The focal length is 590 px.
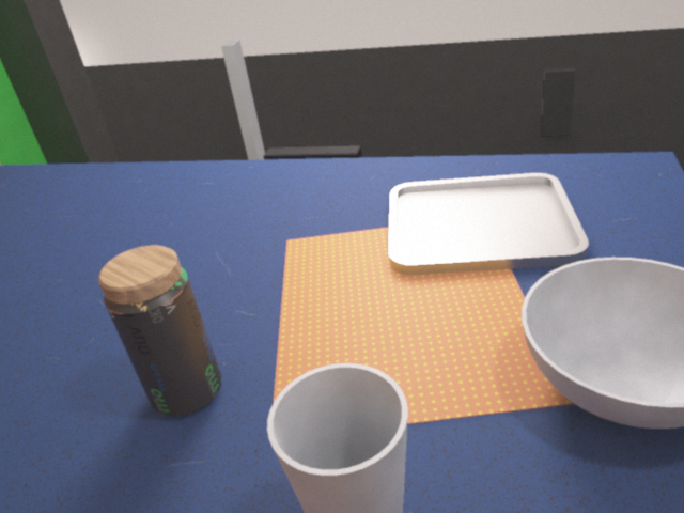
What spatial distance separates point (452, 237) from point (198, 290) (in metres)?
0.28

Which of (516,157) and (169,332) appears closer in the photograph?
(169,332)

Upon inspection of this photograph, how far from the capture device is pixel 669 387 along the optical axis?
43.3 cm

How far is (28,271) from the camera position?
70.9 cm

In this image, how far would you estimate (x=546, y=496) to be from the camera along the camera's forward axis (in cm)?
38.1

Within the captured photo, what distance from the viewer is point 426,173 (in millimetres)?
787

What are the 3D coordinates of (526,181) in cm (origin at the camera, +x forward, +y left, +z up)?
(71.8, -22.8, 9.3)

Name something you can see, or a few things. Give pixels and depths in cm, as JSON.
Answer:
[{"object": "bowl", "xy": [643, 341], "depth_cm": 47.2}, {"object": "tray", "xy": [483, 224], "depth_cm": 65.5}, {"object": "jar", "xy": [161, 328], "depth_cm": 42.9}]

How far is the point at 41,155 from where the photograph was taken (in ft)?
5.59

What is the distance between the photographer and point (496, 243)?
622 millimetres

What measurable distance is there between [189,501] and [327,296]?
23.7cm

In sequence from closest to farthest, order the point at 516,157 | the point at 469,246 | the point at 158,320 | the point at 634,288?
the point at 158,320 < the point at 634,288 < the point at 469,246 < the point at 516,157

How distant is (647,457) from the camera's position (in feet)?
1.29

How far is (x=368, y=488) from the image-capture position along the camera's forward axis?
0.987ft

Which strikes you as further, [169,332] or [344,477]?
[169,332]

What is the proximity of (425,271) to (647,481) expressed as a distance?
27.9 centimetres

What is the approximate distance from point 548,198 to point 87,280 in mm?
544

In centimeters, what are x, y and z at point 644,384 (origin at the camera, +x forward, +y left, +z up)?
(43.9, -23.0, -9.7)
